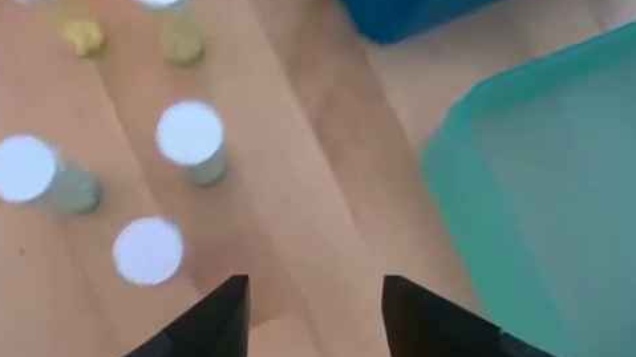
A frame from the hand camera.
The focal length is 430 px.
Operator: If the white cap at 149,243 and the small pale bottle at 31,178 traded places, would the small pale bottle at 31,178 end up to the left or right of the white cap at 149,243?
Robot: right
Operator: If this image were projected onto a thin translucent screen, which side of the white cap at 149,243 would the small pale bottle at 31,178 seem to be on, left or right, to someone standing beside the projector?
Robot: left
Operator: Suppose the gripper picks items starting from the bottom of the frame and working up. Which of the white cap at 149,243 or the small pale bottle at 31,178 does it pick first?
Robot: the white cap
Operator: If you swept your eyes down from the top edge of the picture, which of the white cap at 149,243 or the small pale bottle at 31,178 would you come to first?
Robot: the small pale bottle
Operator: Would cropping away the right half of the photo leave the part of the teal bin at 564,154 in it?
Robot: no
